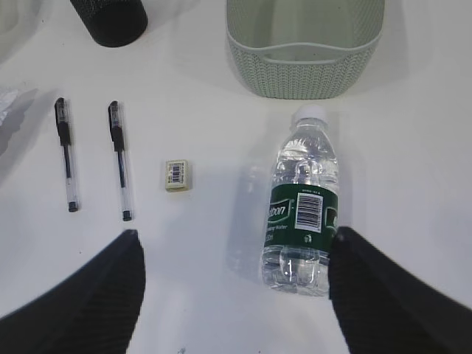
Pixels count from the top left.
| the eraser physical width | 2.4 cm |
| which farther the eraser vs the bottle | The eraser |
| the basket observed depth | 35.5 cm |
